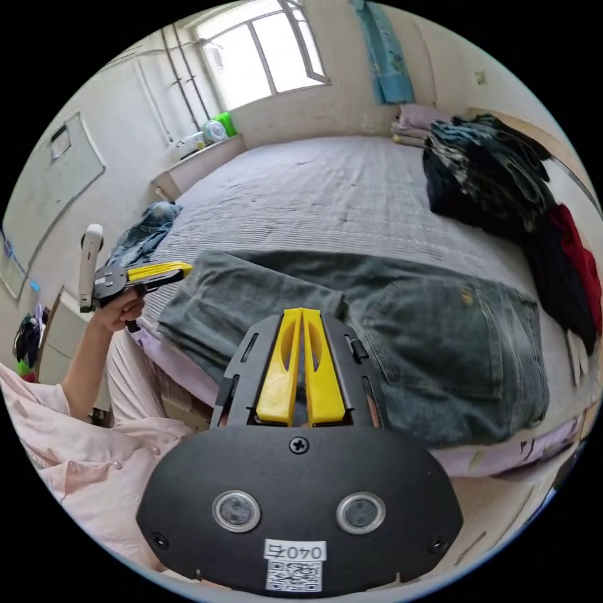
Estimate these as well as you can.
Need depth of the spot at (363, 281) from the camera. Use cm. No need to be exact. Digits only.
27
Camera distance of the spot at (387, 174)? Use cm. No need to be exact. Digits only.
56
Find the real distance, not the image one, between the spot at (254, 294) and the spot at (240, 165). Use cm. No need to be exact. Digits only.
149
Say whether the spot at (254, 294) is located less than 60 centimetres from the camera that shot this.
yes
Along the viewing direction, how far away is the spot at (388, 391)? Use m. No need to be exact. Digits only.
0.19
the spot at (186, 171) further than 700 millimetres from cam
yes
